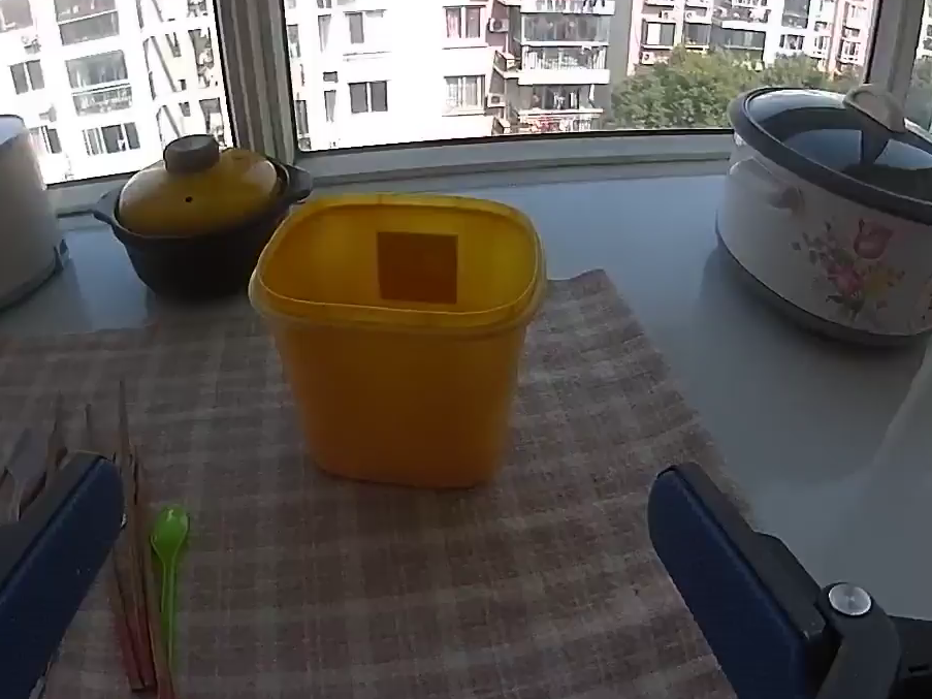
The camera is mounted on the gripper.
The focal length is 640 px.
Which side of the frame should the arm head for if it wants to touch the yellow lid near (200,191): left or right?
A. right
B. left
B. left

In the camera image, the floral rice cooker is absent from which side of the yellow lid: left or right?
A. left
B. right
A. left

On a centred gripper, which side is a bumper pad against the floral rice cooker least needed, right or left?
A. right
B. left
B. left

